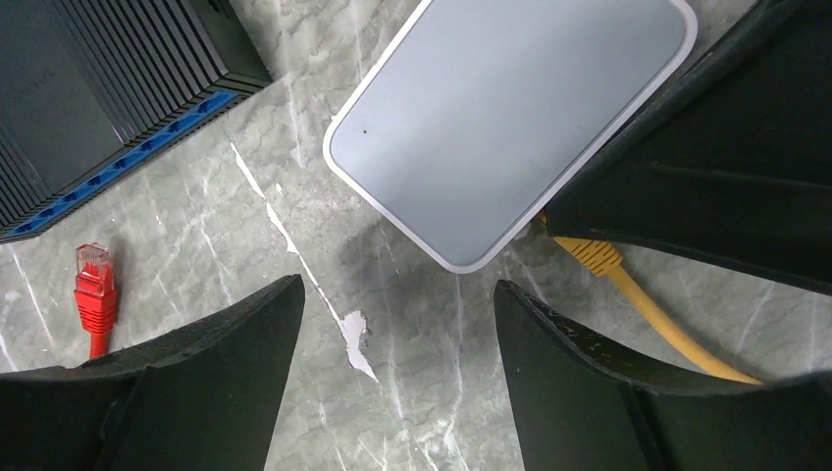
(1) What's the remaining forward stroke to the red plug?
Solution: 0.6 inches
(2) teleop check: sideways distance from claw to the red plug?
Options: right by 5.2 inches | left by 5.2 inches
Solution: left by 5.2 inches
